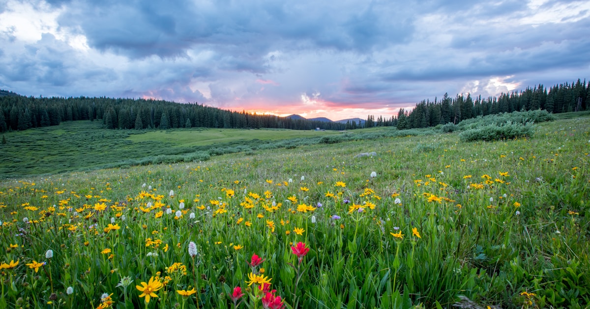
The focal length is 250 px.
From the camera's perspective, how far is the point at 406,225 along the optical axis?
269 cm

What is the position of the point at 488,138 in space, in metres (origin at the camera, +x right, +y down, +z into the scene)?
(10.03, -0.83, 12.75)

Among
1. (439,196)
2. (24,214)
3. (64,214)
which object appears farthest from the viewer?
(24,214)

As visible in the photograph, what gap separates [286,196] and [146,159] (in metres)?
32.7

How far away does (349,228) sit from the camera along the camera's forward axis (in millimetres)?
2545

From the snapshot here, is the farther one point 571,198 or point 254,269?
point 571,198

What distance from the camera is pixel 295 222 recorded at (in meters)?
2.80

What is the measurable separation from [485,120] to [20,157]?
8291 centimetres

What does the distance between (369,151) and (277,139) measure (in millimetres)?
47854

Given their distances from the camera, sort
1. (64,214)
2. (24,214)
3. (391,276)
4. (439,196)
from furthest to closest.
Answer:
(24,214), (439,196), (64,214), (391,276)

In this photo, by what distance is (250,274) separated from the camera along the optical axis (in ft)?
4.90

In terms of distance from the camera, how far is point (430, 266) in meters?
1.84

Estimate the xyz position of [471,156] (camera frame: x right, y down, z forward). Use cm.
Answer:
(576, 6, 803)

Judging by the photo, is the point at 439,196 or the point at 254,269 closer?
the point at 254,269

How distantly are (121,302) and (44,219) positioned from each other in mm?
2434

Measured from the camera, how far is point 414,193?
400cm

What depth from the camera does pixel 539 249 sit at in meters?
2.23

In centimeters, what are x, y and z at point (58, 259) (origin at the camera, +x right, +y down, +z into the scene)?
(-218, 97, 227)

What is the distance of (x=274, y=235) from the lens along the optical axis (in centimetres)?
240

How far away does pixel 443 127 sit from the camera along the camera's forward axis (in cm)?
3503

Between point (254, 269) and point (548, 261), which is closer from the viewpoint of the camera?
point (254, 269)

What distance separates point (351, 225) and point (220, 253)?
1388 millimetres

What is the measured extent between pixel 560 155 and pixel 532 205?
4.34 meters
